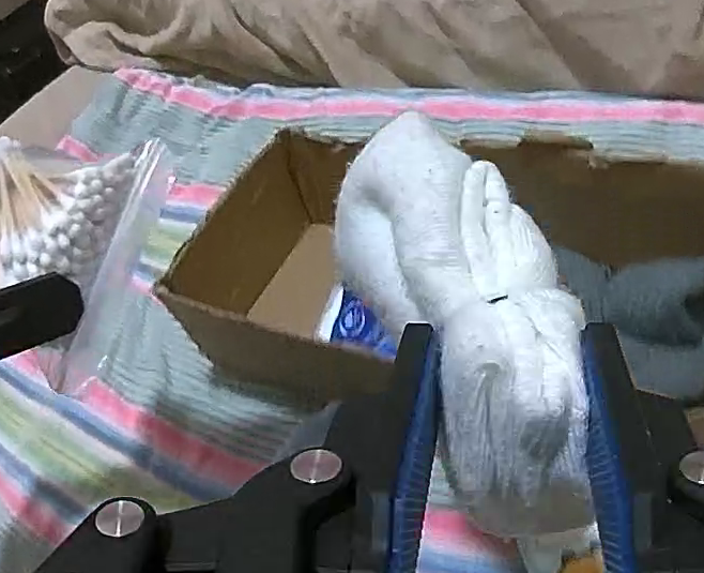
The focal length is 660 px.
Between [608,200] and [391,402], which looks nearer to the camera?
[391,402]

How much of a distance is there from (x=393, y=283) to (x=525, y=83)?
0.33 meters

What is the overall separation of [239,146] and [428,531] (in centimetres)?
32.4

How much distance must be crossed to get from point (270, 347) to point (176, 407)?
0.295ft

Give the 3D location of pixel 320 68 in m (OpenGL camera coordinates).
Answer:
(-0.030, 0.178, -0.525)

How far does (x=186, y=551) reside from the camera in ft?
0.26

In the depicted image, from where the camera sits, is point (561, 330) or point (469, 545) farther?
point (469, 545)

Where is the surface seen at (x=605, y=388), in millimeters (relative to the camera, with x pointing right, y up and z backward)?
(39, -17, -97)

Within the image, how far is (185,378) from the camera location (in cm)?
35.2

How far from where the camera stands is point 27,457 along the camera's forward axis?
0.35 metres

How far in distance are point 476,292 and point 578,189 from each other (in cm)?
18.9

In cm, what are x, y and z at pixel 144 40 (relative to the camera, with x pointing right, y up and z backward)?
(-24.8, 26.5, -69.3)

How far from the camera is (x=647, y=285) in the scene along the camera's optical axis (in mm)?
234

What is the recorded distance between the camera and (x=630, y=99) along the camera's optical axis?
0.37m

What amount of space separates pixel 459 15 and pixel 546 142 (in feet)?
0.63

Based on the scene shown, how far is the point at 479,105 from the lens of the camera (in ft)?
1.35

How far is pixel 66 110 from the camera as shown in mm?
700

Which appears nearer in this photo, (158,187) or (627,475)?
(627,475)

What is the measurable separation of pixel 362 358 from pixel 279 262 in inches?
6.07

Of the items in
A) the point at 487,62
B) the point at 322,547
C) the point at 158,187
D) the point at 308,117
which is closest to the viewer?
the point at 322,547

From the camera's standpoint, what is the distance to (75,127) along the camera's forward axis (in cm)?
51.2

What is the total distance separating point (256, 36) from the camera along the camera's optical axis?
55.7 cm

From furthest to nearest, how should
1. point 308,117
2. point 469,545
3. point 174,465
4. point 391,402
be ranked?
point 308,117 → point 174,465 → point 469,545 → point 391,402
